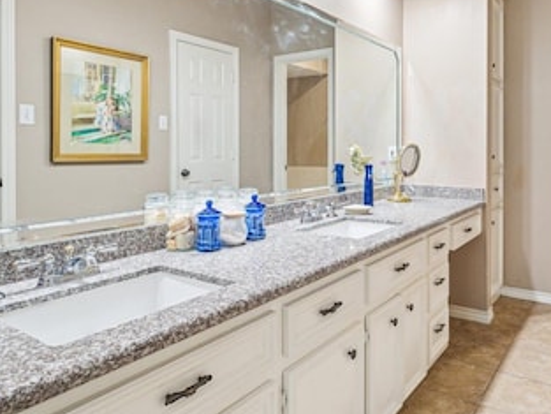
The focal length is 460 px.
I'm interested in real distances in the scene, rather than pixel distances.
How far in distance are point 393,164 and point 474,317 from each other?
45.5 inches

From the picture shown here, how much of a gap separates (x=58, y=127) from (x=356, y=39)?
1820mm

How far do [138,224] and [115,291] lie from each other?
1.05ft

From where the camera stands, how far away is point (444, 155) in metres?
2.94

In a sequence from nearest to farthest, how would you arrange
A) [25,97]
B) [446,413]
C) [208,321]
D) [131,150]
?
[208,321], [25,97], [131,150], [446,413]

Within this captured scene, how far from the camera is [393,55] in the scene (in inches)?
119

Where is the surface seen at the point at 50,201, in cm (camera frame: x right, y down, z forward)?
(-61, -3, 140)

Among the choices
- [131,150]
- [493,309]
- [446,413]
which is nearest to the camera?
[131,150]

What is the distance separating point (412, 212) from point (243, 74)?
3.79 feet

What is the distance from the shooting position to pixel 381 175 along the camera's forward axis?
3.03m

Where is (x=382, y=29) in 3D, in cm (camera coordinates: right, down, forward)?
(71, -116, 282)

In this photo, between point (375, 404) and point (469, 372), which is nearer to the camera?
point (375, 404)

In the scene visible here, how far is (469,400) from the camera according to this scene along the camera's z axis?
2.12 m

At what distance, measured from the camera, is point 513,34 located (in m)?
3.13

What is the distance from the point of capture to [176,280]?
1.38m

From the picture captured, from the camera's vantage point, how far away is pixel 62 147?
1.41 meters

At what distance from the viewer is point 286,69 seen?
2182 millimetres

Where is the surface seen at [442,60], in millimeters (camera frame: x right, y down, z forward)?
(1138, -989, 2879)

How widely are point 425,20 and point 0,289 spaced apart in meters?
2.80

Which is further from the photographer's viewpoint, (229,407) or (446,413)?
(446,413)

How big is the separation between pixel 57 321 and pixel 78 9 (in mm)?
870

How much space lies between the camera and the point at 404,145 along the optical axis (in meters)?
3.12
